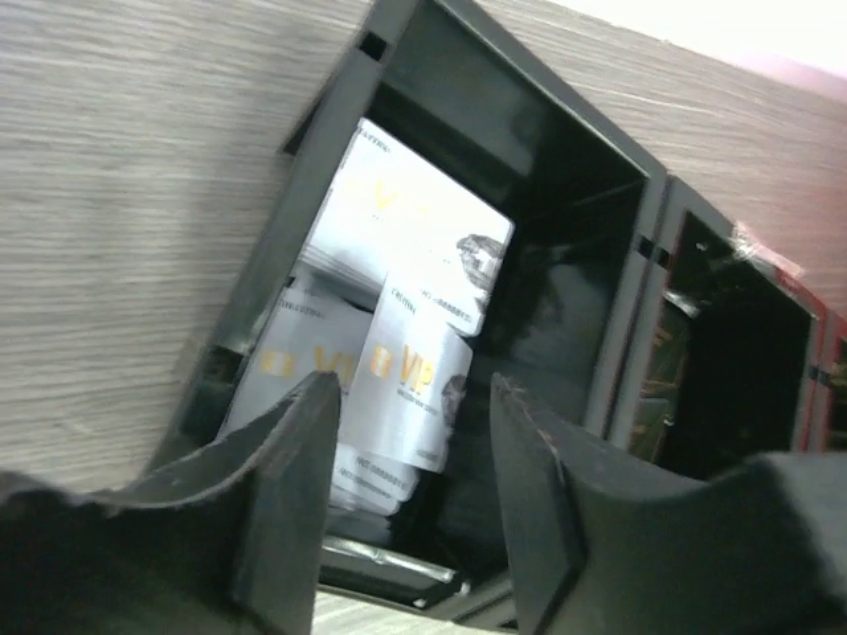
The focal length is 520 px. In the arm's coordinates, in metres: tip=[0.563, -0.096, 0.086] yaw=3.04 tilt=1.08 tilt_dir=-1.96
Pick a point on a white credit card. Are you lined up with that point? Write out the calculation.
White credit card: pixel (406, 389)
Spot straight below the gripper: (349, 385)
Offset right in the picture ≈ 0.024 m
Offset up in the picture ≈ -0.002 m
Picture right, in the arm's axes = (cos(yaw), sin(yaw)) = (cos(3.04), sin(3.04)) = (-0.995, 0.101)
Picture up, in the arm's axes = (-sin(yaw), cos(yaw)) = (-0.101, -0.995)
Move = offset right * picture right + offset up * picture up = 0.024 * (-0.995, 0.101) + (-0.002) * (-0.101, -0.995) = (-0.024, 0.004) m
Target = tip + move = (0.563, -0.096) + (-0.024, 0.004) = (0.539, -0.092) m
Distance to move = sqrt((-0.024)^2 + 0.004^2) = 0.024 m
Lined up (within 0.02 m)? 0.024 >= 0.02, so no
